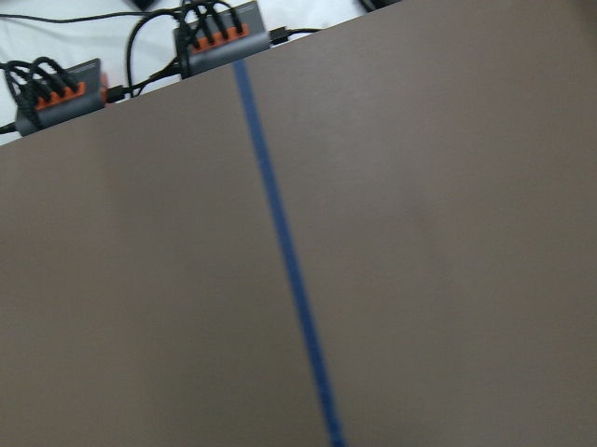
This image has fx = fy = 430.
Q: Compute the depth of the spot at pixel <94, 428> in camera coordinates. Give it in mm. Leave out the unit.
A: 319
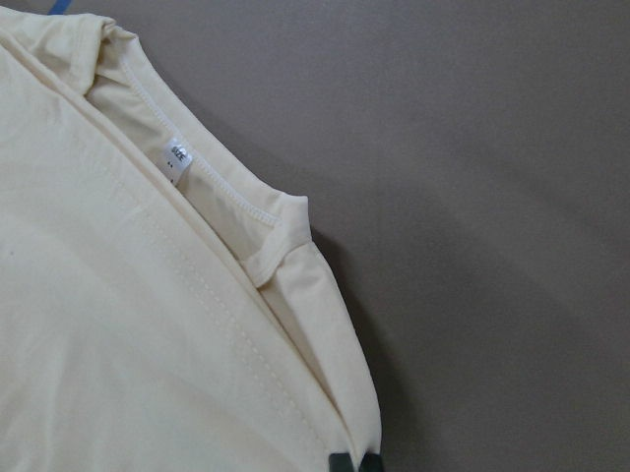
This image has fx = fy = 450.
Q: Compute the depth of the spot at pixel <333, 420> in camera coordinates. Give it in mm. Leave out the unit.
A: 167
